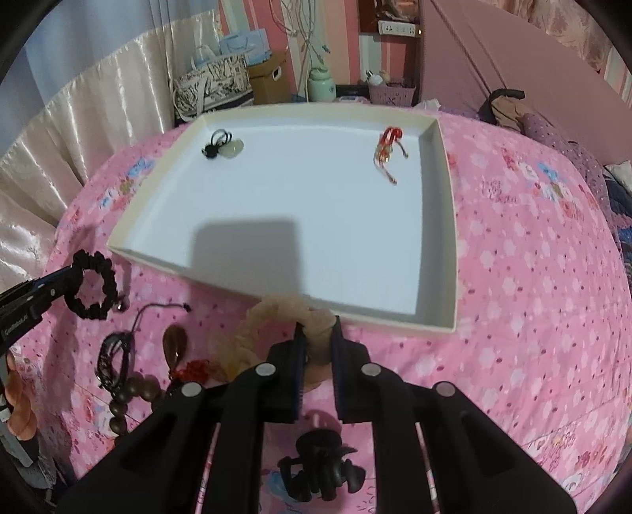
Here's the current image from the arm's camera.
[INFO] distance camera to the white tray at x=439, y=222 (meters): 0.187
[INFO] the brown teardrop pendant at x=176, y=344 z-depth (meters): 0.165
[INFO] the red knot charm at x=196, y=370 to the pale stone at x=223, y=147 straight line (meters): 0.253
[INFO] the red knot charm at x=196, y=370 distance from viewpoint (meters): 0.154
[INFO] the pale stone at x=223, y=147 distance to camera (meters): 0.268
